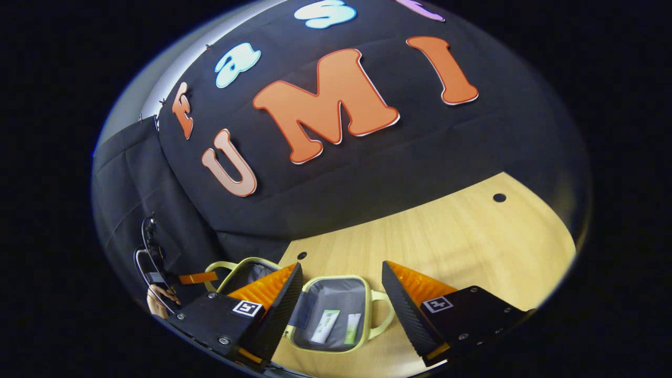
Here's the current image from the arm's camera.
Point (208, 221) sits 685 mm from the camera.
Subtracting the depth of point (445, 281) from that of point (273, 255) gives 528 mm.
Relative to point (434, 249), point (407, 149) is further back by 62 mm.
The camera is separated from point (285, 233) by 779 mm.
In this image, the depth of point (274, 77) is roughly 370 mm.
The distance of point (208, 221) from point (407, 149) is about 963 mm.
